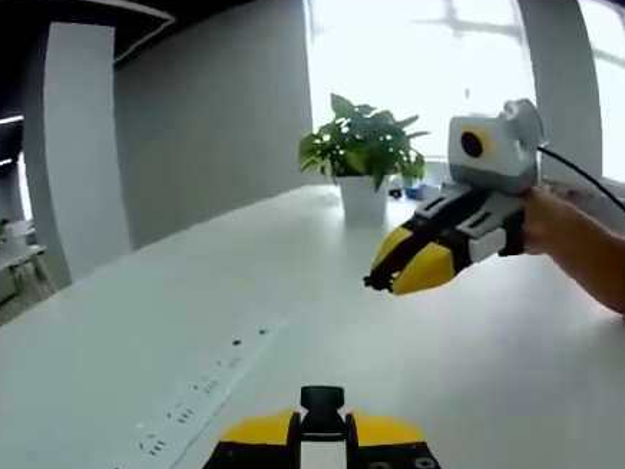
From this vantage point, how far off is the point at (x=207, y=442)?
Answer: Looking through the camera, the point at (x=207, y=442) is about 0.188 metres away.
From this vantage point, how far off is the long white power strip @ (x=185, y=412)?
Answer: Looking through the camera, the long white power strip @ (x=185, y=412) is about 0.219 metres away.
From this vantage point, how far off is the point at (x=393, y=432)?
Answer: Looking through the camera, the point at (x=393, y=432) is about 0.081 metres away.
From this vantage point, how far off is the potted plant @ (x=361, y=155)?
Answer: Looking through the camera, the potted plant @ (x=361, y=155) is about 0.754 metres away.
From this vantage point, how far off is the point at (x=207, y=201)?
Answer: Looking through the camera, the point at (x=207, y=201) is about 2.687 metres away.
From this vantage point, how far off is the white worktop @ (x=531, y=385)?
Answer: Looking through the camera, the white worktop @ (x=531, y=385) is about 0.201 metres away.
